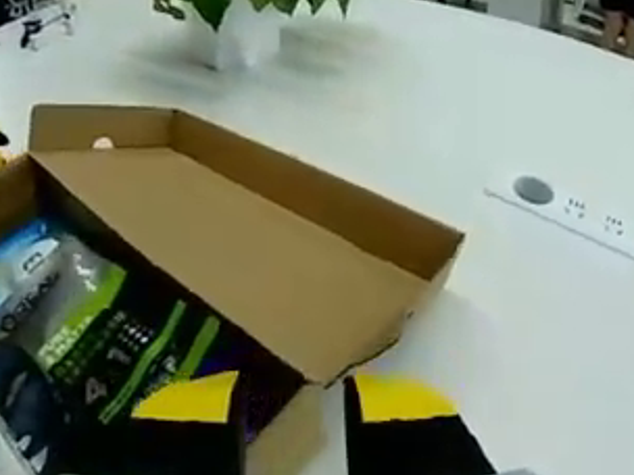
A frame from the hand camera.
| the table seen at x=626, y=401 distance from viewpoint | 222 mm. |
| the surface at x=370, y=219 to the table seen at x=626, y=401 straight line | 225 mm. |
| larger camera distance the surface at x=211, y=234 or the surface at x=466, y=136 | The surface at x=466, y=136. |
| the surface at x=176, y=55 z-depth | 668 mm. |
